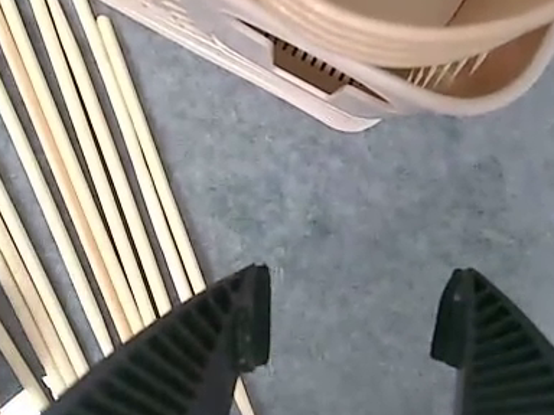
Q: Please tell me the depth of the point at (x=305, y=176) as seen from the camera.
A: 283 millimetres
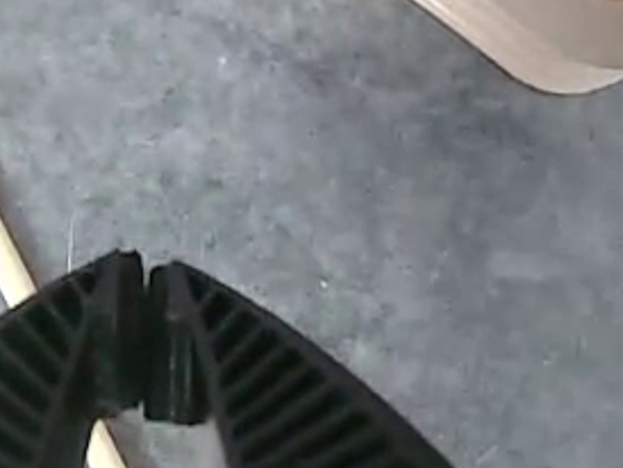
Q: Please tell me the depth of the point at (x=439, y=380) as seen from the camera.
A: 198 millimetres
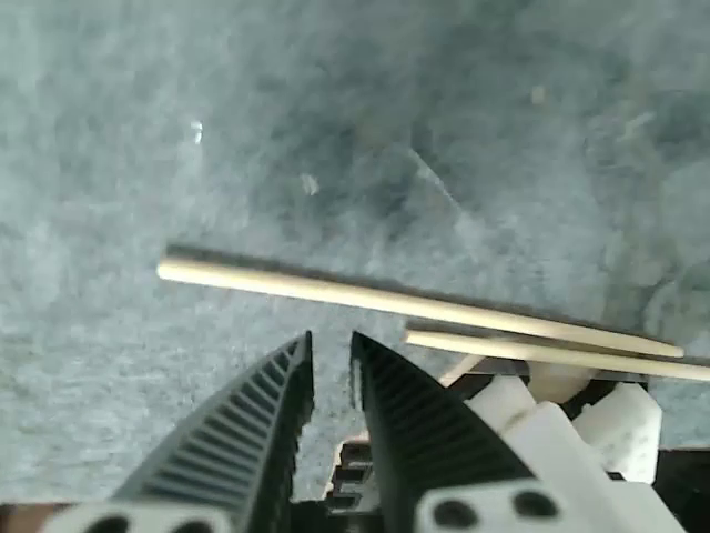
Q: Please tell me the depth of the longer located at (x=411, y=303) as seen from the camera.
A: 158 millimetres
